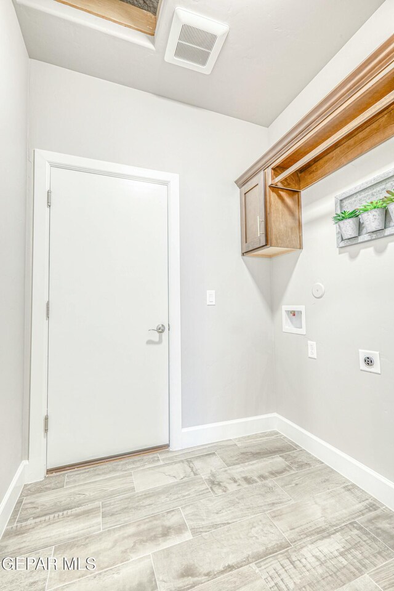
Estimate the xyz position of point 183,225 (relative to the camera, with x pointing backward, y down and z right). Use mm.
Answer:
(-2215, -578, -109)

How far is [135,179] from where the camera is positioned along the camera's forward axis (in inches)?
82.6

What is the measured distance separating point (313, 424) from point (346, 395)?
16.8 inches

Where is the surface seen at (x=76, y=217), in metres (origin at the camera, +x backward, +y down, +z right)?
(-1.93, -0.56, -0.86)

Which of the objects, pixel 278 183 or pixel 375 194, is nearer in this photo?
pixel 375 194

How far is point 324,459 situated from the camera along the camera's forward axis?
188 cm

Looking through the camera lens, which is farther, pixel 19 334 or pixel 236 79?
pixel 236 79

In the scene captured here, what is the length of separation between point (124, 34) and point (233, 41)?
711 mm

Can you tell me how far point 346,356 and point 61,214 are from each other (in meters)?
2.16

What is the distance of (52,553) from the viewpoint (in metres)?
1.22

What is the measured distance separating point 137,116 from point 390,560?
302 cm

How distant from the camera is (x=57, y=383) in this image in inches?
72.3

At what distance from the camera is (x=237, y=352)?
7.68 ft

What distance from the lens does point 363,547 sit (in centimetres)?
122

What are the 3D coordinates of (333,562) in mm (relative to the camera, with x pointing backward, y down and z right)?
(-1148, 1137, 582)

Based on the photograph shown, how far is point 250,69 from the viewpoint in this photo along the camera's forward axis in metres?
1.97

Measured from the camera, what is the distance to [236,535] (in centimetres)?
129

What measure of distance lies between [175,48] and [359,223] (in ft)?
5.40

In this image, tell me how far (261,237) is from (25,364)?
190 cm

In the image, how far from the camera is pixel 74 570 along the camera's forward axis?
1135mm

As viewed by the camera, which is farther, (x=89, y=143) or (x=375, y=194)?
(x=89, y=143)
